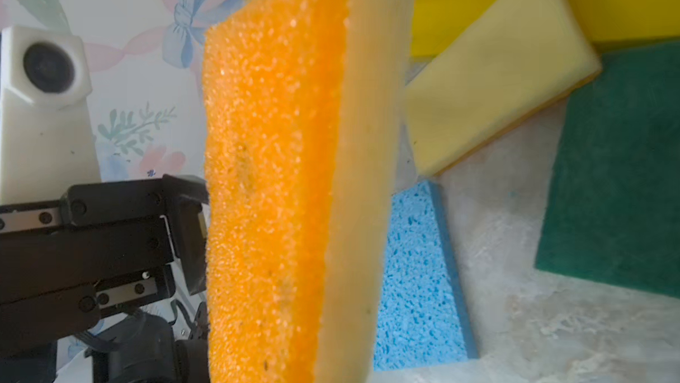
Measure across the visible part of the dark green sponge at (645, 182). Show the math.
Real size ~ 11.4 cm
Endpoints: (624, 286), (675, 41)
Size in pixels = sqrt((675 - 624)**2 + (286 - 41)**2) = 250 px
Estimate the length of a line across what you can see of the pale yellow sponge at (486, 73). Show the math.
Real size ~ 7.0 cm
Endpoints: (462, 34), (517, 123)
Size in pixels = sqrt((517 - 462)**2 + (123 - 34)**2) = 105 px
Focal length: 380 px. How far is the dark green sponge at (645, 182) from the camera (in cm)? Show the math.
Depth = focal length * real size / size in pixels = 380 * 11.4 / 250 = 17.3 cm
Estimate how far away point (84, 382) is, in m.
0.35
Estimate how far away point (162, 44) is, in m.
0.59
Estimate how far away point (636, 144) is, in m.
0.19
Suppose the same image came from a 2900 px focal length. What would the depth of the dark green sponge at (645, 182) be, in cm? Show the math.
Depth = focal length * real size / size in pixels = 2900 * 11.4 / 250 = 132.2 cm
